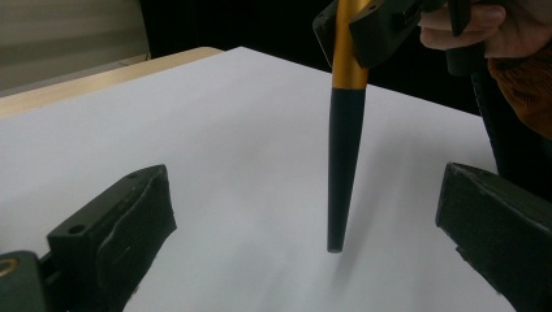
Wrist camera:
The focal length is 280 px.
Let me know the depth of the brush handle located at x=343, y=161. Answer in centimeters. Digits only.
14.5
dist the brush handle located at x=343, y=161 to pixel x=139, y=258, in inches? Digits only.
4.1
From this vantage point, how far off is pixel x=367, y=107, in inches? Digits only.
17.5
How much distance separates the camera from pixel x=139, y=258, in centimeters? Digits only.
7.2
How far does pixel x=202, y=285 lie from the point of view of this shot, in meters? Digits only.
0.185
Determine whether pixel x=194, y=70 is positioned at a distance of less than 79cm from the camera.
yes
